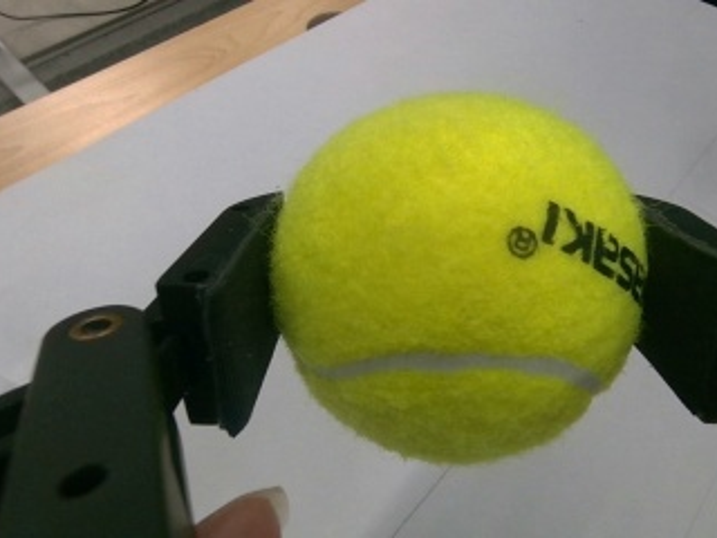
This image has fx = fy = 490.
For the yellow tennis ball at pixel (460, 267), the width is 2.7in.
